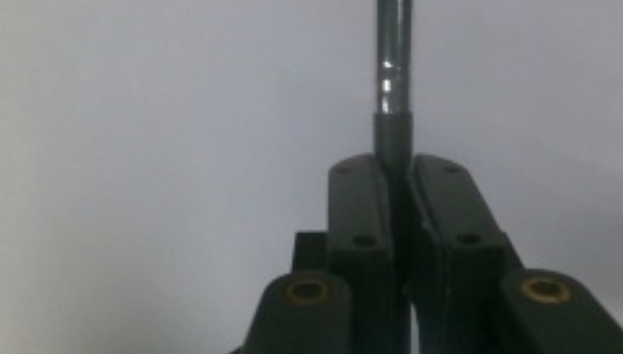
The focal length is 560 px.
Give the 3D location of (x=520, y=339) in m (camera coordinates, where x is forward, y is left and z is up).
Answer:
(0.060, -0.023, -0.018)

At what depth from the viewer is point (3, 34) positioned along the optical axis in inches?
8.33

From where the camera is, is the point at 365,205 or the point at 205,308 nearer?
the point at 365,205

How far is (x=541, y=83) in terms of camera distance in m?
0.17

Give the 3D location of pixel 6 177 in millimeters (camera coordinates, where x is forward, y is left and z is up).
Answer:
(187, 98, 0)

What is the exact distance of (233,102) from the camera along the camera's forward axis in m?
0.18

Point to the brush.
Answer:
[391,14]

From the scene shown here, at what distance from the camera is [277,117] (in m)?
0.18

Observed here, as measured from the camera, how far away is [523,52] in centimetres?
17.4

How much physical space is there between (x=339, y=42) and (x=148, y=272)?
0.309ft

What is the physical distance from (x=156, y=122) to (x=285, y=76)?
45mm

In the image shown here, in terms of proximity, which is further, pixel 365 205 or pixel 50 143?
pixel 50 143

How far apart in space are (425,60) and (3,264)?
14.4 centimetres

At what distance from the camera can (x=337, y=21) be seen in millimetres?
190

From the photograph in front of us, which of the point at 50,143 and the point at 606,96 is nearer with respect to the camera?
the point at 606,96

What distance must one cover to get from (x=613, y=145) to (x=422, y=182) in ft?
0.32

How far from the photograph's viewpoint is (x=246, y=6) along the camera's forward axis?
0.20 metres

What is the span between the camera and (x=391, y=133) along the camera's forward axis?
0.09 metres
